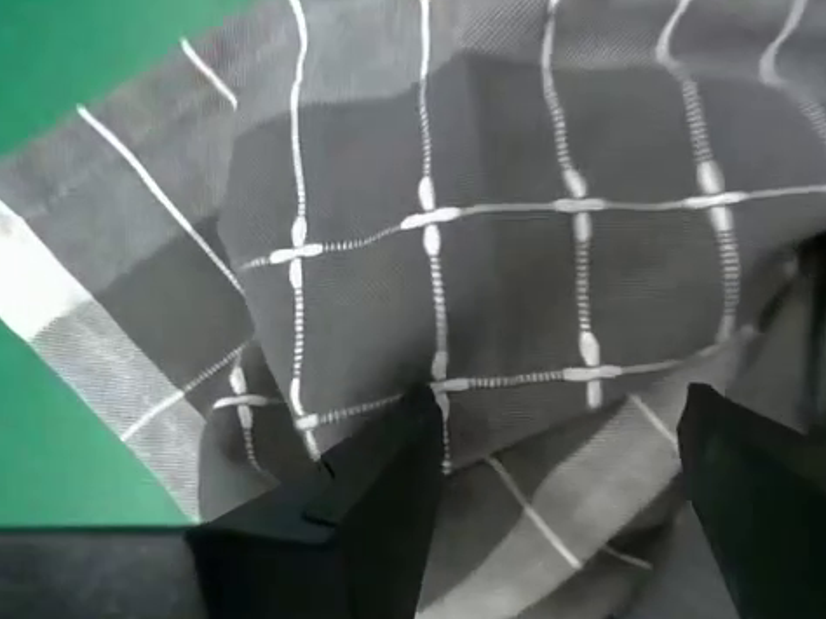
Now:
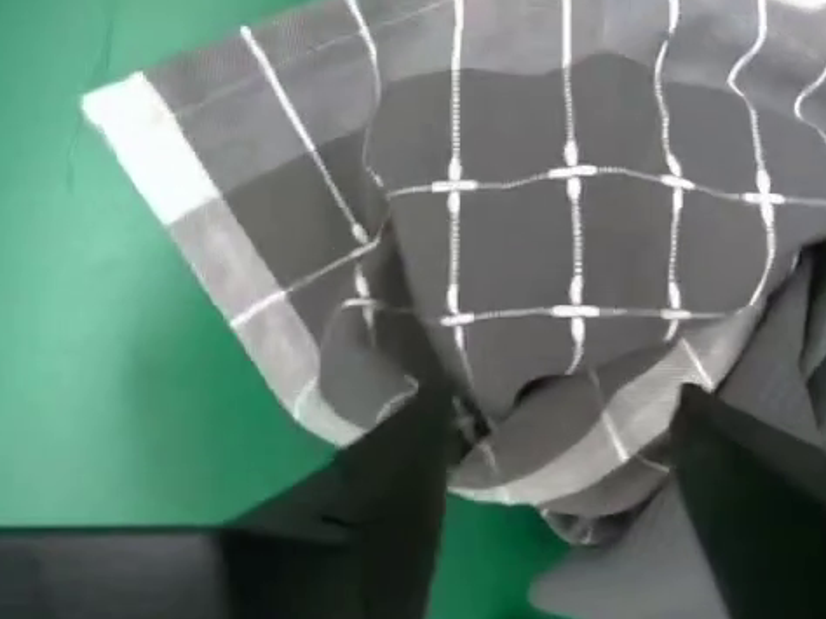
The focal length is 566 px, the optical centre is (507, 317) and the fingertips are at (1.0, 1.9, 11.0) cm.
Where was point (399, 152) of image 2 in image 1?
[243, 219]
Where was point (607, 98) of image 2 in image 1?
[471, 111]
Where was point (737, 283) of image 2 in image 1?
[688, 317]
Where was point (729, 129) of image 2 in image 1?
[654, 120]
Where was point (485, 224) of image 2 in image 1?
[334, 295]
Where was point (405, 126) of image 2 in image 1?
[246, 187]
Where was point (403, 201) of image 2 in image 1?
[249, 278]
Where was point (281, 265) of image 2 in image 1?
[174, 363]
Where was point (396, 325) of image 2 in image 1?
[274, 423]
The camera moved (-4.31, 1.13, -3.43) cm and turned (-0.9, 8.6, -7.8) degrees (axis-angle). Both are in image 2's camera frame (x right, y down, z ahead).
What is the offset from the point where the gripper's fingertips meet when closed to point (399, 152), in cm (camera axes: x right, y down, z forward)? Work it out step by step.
In image 1: (243, 219)
Lens distortion: small
Without the rotation = (243, 219) rotated by (0.9, -8.6, 7.8) degrees = (148, 157)
Disparity in x = 148 - 399 = -251 px
Pixels from centre = 148 - 507 = -359 px
Depth = (focal length × move right - pixels from centre × move ahead) / disparity = (566 × (-4.31) - (-359) × (-3.43)) / (-251) = (-2439.46 - 1231.37) / (-251) = -3670.83 / (-251) = 14.6 cm
Right of the camera = (x - centre x) × depth / focal length = (399 - 507) × 14.6 / 566 = -2.8 cm
Down from the camera = (y - centre y) × depth / focal length = (152 - 317) × 14.6 / 566 = -4.3 cm
Offset = (right, down, depth) - fingertips = (-2.8, -4.3, 14.6) - (1.0, 1.9, 11.0) = (-3.8, -6.2, 3.6) cm
Would closing now pinch that exact spot? no
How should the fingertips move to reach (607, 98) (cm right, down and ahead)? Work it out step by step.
In image 1: (471, 111)
Lens distortion: small
Without the rotation = (471, 111) rotated by (0.9, -8.6, 7.8) degrees = (414, 88)
Disparity in x = 414 - 607 = -193 px
Pixels from centre = 414 - 507 = -93 px
Depth = (focal length × move right - pixels from centre × move ahead) / disparity = (566 × (-4.31) - (-93) × (-3.43)) / (-193) = (-2439.46 - 318.99) / (-193) = -2758.45 / (-193) = 14.3 cm
Right of the camera = (x - centre x) × depth / focal length = (607 - 507) × 14.3 / 566 = 2.5 cm
Down from the camera = (y - centre y) × depth / focal length = (98 - 317) × 14.3 / 566 = -5.5 cm
Offset = (right, down, depth) - fingertips = (2.5, -5.5, 14.3) - (1.0, 1.9, 11.0) = (1.5, -7.4, 3.3) cm
Would closing now pinch that exact spot? no
